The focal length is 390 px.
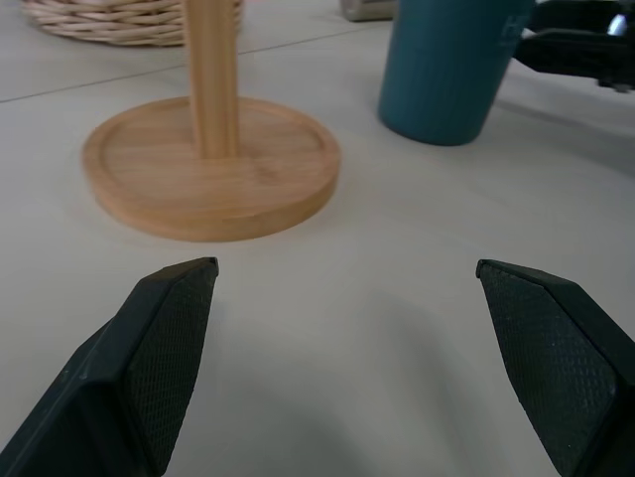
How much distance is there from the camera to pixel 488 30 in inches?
8.01

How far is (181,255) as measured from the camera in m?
0.167

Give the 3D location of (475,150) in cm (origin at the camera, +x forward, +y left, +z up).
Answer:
(25.9, -10.5, 5.9)

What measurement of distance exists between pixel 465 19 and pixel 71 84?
257mm

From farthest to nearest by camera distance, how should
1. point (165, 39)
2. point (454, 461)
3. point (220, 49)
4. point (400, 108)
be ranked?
point (165, 39), point (400, 108), point (220, 49), point (454, 461)

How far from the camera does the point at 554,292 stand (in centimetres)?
7.4

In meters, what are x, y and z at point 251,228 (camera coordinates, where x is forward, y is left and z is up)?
(0.173, 0.029, 0.005)

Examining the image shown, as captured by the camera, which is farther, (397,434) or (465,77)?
(465,77)

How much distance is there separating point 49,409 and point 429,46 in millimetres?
231

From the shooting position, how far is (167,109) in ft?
0.758

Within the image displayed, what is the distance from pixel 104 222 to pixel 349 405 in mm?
135

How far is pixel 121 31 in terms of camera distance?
0.315 metres

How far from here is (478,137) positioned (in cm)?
27.5

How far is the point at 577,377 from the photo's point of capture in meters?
0.065

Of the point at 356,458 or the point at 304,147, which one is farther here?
the point at 304,147

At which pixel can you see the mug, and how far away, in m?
[450, 71], 0.220 m

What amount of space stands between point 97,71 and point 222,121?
17.3 cm

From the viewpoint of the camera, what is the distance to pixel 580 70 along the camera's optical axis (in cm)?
26.1
